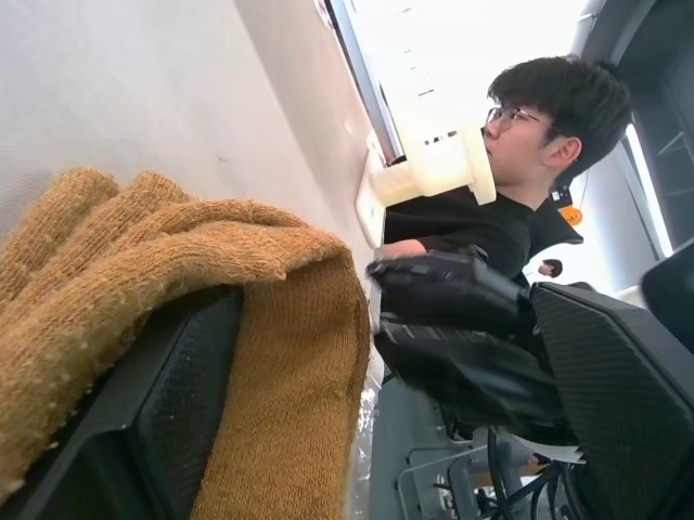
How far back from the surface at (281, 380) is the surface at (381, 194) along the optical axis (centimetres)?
Just about 33 centimetres.
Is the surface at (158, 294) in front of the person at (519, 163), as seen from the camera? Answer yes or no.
yes
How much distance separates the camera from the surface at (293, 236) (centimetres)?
About 9 centimetres from the camera.
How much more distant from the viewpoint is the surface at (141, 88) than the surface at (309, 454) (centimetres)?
Something like 3 centimetres.
